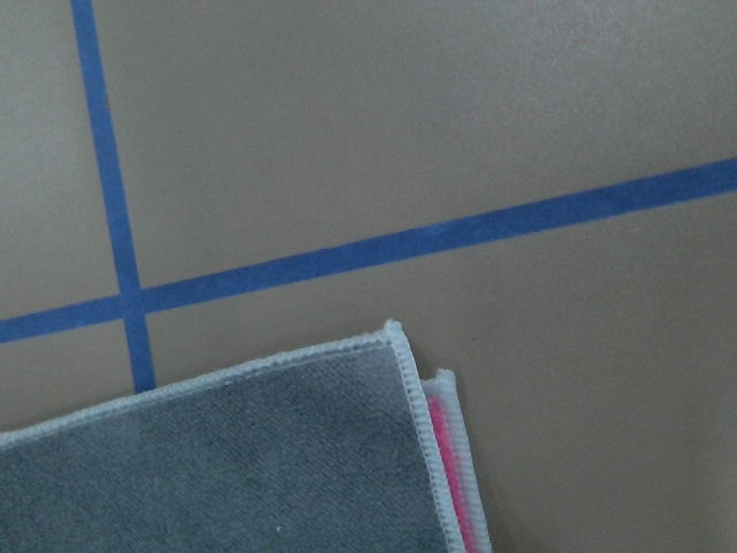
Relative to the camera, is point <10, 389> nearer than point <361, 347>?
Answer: No
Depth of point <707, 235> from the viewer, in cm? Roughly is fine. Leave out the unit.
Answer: 16
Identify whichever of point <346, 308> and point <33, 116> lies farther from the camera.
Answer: point <33, 116>
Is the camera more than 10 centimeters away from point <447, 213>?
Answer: Yes
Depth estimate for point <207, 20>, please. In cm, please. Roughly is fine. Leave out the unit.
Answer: 21
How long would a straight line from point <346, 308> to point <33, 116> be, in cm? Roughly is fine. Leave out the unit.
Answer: 16
